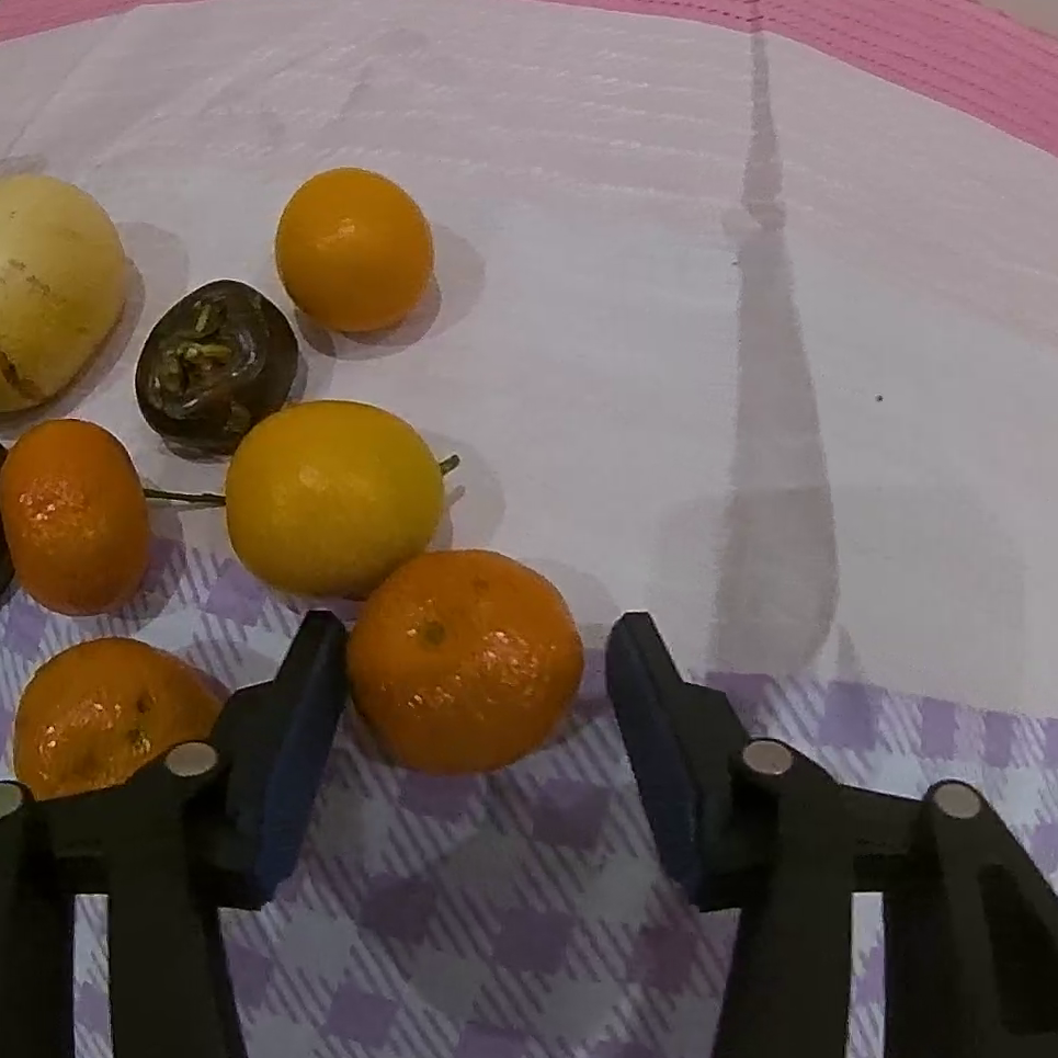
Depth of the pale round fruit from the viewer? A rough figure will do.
Somewhere near 5 inches.
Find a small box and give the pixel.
The camera can't see the small box from here.
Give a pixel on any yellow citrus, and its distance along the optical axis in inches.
(x=333, y=498), 4 inches
